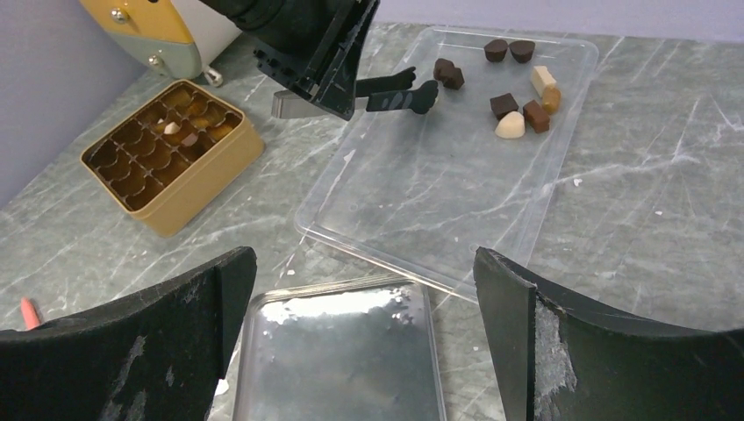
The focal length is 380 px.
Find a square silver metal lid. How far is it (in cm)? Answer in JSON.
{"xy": [343, 360], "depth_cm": 34.5}
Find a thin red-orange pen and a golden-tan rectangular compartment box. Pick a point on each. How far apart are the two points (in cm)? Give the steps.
Thin red-orange pen: pixel (30, 310), depth ≈ 45.0 cm
Golden-tan rectangular compartment box: pixel (193, 189), depth ≈ 46.3 cm
Gap across the image ≈ 23.9 cm
Depth gap = 46.3 - 45.0 = 1.3 cm
Total distance = sqrt(gap across the image^2 + depth gap^2) = sqrt(23.9^2 + 1.3^2) = 23.9 cm
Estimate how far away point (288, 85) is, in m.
0.311
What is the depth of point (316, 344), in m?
0.358
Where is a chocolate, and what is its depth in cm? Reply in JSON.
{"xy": [503, 106], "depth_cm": 45.2}
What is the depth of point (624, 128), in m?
0.419
